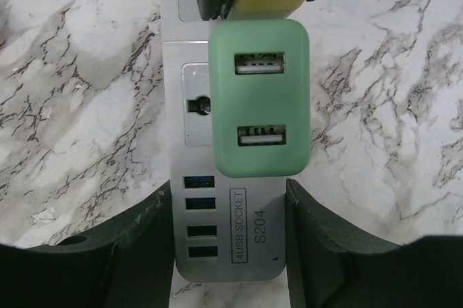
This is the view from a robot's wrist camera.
Q: Not the length, the width: how wide is the green USB adapter @ column 260, row 85?
A: approx. 28 millimetres
Q: Need to know how long the green USB adapter @ column 260, row 85 is before moving on.
A: approx. 45 millimetres
Q: Which is nearer to us in this shot, the green USB adapter @ column 260, row 85 or the power strip?
A: the green USB adapter
